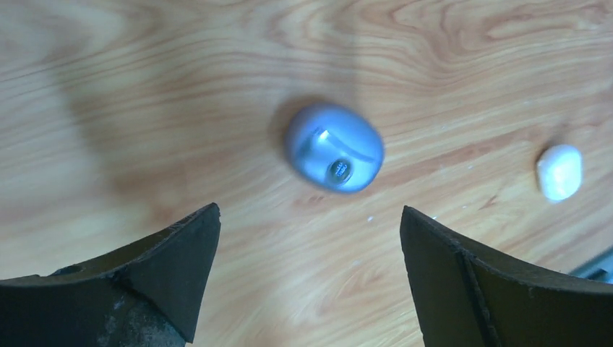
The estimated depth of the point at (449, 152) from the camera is 25 cm.
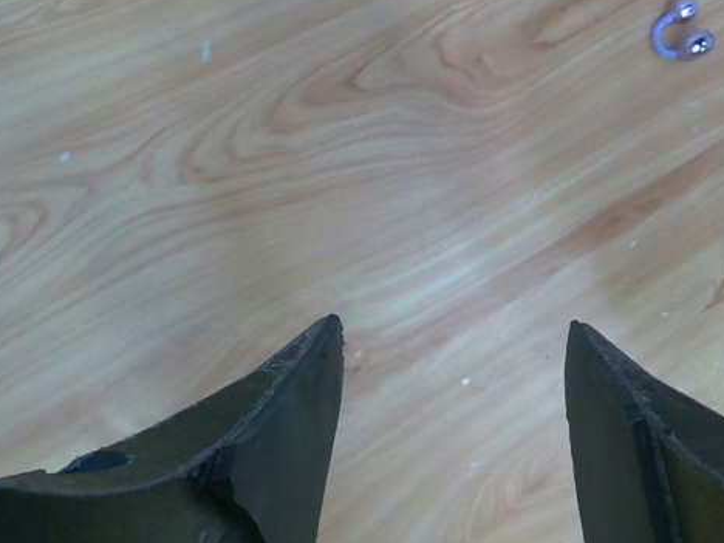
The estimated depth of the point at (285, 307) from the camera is 28 cm.
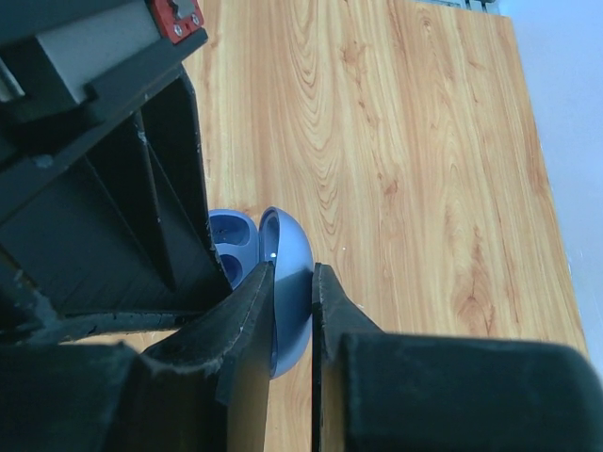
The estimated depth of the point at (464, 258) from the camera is 48 cm.
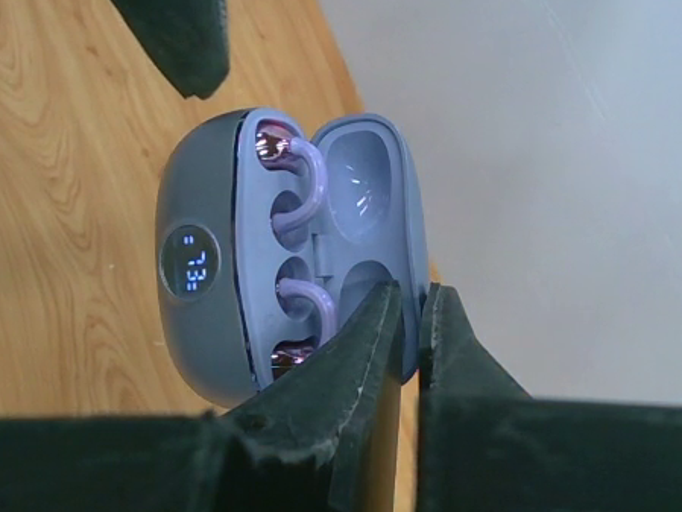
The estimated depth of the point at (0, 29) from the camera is 52 cm.
